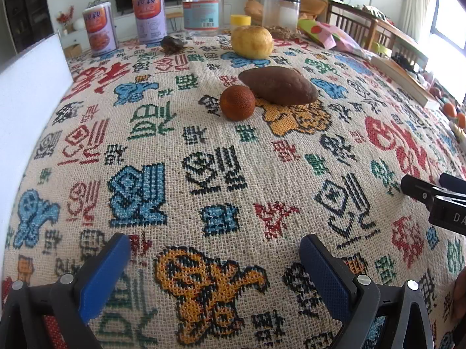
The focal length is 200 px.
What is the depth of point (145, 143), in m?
0.161
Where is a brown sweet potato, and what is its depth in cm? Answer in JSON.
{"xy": [279, 85], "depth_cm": 17.2}
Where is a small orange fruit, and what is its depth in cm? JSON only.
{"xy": [237, 100], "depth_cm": 15.9}
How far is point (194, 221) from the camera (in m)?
0.121
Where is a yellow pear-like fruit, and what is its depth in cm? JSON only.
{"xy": [250, 42], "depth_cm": 24.2}
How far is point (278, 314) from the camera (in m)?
0.086
